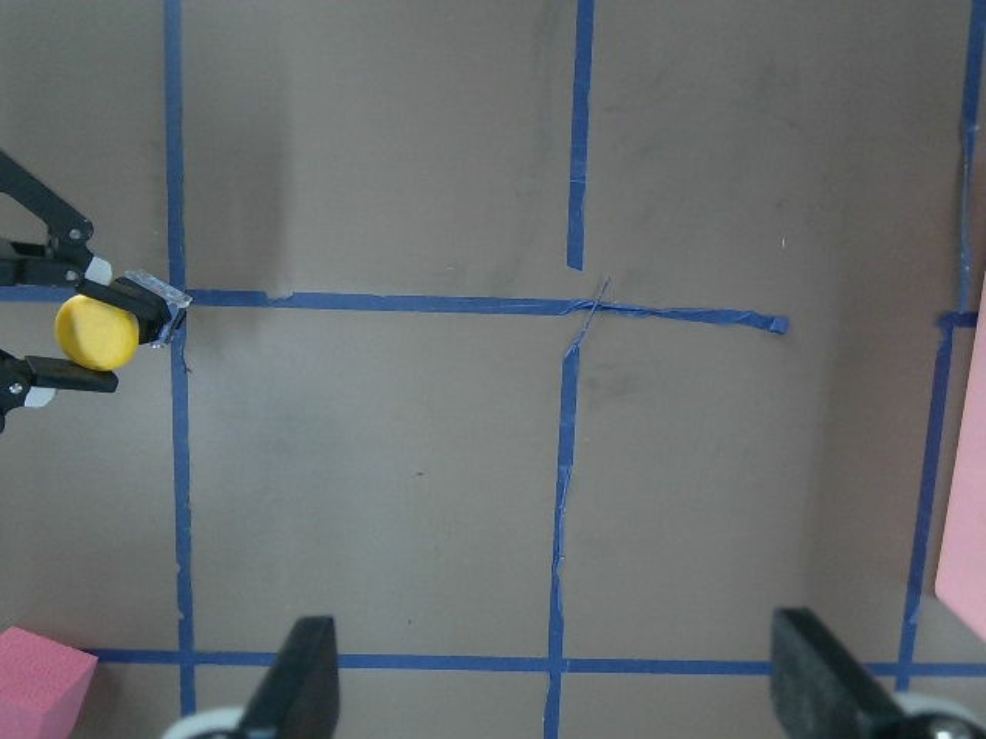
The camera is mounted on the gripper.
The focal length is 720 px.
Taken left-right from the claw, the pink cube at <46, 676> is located 29 cm to the left.
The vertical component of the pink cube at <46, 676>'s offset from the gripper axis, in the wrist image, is 16 cm down.
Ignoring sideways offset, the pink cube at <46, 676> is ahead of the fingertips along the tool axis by 26 cm.
